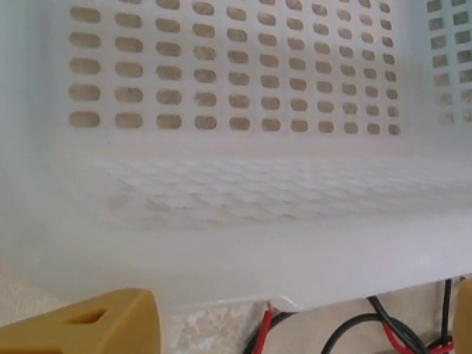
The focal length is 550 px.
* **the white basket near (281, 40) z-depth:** 9.8 in
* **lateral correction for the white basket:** 0.3 in to the left
